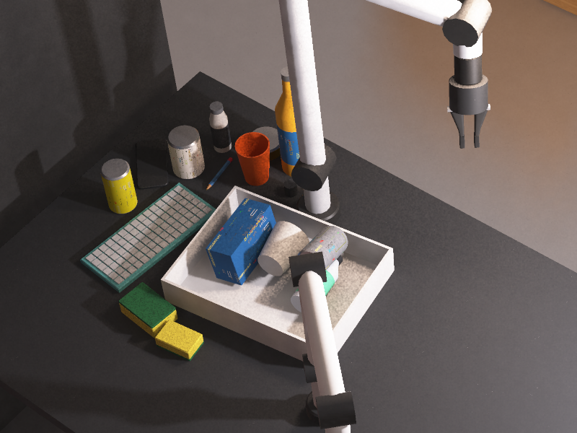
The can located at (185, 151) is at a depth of 12.5 ft.
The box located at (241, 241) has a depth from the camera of 11.8 ft.
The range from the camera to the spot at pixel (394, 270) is 12.0 ft.
